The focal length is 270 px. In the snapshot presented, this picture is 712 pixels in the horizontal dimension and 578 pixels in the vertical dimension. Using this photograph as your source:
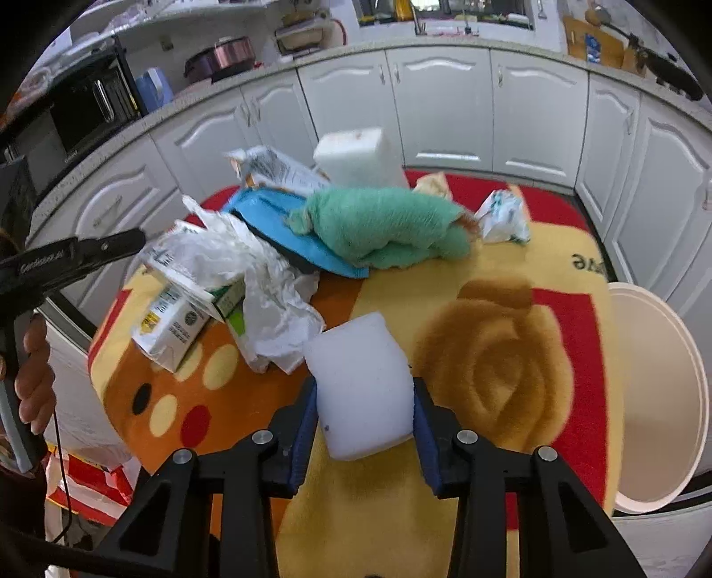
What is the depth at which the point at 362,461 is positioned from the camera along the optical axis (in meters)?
0.129

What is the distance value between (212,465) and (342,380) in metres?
0.060

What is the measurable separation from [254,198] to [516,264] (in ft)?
0.672

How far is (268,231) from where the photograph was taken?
0.176 metres

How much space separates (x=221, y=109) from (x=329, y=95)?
615mm

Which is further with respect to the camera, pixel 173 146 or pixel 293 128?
pixel 293 128

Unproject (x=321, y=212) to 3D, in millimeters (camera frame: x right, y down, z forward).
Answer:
(-25, -71, 180)

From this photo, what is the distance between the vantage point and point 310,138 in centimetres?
121.4

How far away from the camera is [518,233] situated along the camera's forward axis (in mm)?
173

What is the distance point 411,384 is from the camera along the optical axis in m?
0.107

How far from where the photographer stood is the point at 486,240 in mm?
192

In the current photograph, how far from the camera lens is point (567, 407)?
0.117 metres

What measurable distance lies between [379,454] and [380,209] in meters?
0.141

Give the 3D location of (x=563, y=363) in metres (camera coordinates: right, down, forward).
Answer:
(0.126, 0.029, 0.133)

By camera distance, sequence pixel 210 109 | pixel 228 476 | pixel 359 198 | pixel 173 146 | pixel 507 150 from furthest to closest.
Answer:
1. pixel 507 150
2. pixel 210 109
3. pixel 173 146
4. pixel 359 198
5. pixel 228 476

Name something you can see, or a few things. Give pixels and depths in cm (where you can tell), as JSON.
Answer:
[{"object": "white bin", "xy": [654, 391]}, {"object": "blue tray", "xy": [276, 213], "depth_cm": 18.5}, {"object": "green towel", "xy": [383, 226], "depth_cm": 16.2}, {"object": "red striped bag", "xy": [89, 485]}, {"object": "white foam block", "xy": [361, 391], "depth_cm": 10.4}]

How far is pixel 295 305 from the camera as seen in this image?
0.552 feet
